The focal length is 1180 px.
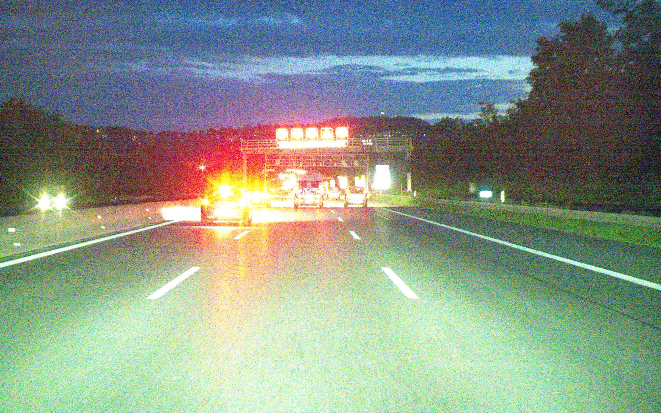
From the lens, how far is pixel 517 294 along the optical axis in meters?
16.7

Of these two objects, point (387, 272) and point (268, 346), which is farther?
point (387, 272)

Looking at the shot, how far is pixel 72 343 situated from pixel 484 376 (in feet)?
13.2

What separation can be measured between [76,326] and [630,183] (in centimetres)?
4393

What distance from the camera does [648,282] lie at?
19.0 m

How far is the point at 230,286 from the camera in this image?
17623mm

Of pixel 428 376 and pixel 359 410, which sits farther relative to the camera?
pixel 428 376

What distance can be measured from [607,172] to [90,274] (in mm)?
38528

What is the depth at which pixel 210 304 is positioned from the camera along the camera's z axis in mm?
14935

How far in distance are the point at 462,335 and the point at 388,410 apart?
13.6 feet

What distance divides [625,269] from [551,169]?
50866 millimetres

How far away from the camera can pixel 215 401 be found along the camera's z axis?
837 cm

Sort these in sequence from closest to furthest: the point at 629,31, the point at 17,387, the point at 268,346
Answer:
the point at 17,387
the point at 268,346
the point at 629,31

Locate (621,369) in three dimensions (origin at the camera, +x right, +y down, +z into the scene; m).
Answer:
(2.49, 1.41, 10.04)

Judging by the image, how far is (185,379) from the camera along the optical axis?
9232 mm

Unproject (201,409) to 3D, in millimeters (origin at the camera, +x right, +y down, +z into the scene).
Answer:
(-852, 1384, 7952)

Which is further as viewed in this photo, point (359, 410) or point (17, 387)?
point (17, 387)

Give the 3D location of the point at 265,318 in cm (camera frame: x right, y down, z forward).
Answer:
(-72, 133, 1356)

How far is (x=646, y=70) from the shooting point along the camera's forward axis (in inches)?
2111

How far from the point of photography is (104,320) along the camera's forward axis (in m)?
13.0

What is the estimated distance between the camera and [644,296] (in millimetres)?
16698

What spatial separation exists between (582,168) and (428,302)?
44.4 meters

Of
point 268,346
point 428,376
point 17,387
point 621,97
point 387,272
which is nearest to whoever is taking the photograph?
point 17,387
